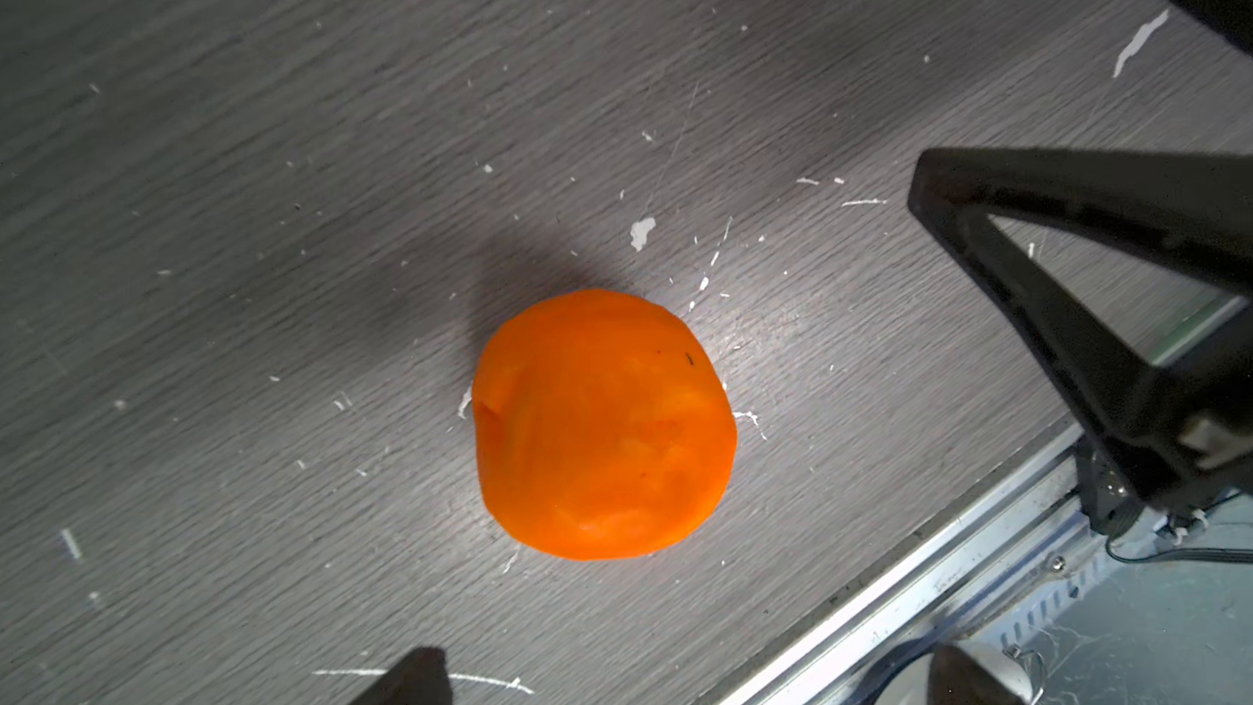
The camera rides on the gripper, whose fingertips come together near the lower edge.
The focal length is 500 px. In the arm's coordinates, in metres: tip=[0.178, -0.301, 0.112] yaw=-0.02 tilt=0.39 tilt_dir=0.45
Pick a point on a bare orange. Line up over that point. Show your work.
Bare orange: at (605, 424)
Where the gripper would land: (583, 468)
Gap right in the image ≈ -0.005 m, after correcting for the viewing angle (in raw pixels, the point is right of the landing spot)
Gap up in the image ≈ 0.039 m
Image right, in the arm's axes = (cos(yaw), sin(yaw)) = (cos(-0.02), sin(-0.02)) = (1.000, -0.020)
Image up, in the arm's axes = (-sin(yaw), cos(yaw)) = (0.020, 1.000)
Move = gap right × image right + gap up × image up = -0.005 × (1.000, -0.020) + 0.039 × (0.020, 1.000) = (-0.004, 0.039) m
New position = tip + move = (0.178, -0.301) + (-0.004, 0.039) = (0.174, -0.262) m
Length of the move = √((-0.004)² + 0.039²) = 0.039 m
Already lined up (within 0.02 m)? 0.039 ≥ 0.02, so no
